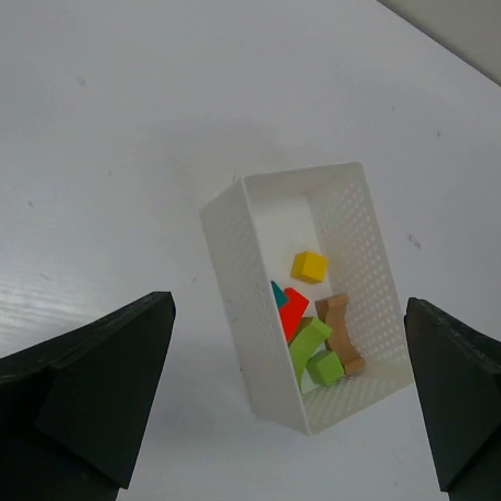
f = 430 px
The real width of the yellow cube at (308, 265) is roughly 3.4 cm.
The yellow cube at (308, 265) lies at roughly 42.1 cm from the camera.
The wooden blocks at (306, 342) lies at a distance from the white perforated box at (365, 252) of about 10.2 cm.
